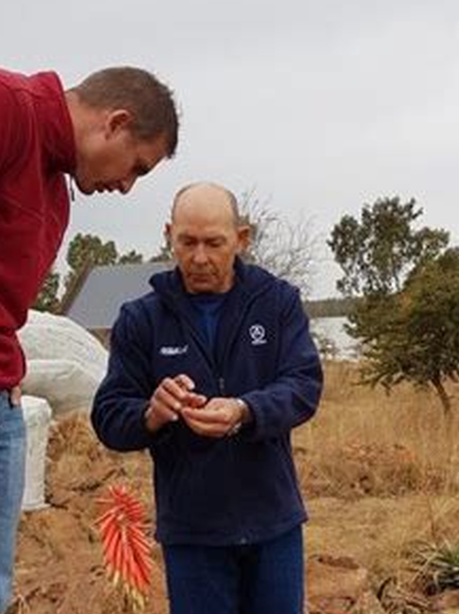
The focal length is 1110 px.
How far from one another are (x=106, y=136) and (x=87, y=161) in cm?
8

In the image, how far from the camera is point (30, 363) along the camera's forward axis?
34.3 feet

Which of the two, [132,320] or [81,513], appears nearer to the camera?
[132,320]

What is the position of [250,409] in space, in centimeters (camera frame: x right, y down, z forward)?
(5, 24, 262)

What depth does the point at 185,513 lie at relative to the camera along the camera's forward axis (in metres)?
2.72

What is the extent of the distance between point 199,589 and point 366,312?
12944 mm

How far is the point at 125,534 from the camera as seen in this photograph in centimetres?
157

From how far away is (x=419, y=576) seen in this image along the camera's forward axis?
5848mm

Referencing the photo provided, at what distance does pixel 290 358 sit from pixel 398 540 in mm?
3958

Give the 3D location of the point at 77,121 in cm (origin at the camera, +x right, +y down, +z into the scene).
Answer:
(-35, -42, 262)

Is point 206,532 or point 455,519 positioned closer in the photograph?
point 206,532

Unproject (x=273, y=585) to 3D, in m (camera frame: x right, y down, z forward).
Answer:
(0.11, 0.71, 2.76)

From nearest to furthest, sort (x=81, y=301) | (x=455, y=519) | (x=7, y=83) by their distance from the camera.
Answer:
(x=7, y=83), (x=455, y=519), (x=81, y=301)

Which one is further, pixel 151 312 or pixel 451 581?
pixel 451 581

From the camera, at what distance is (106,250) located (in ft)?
176

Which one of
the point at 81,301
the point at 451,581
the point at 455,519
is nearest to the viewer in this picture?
the point at 451,581

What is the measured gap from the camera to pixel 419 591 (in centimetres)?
575

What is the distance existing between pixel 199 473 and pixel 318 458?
727 cm

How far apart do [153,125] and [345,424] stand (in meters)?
9.77

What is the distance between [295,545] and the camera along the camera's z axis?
281 cm

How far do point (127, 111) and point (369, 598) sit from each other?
3.16m

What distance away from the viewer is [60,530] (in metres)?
7.50

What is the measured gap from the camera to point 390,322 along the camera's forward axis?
13.2 meters
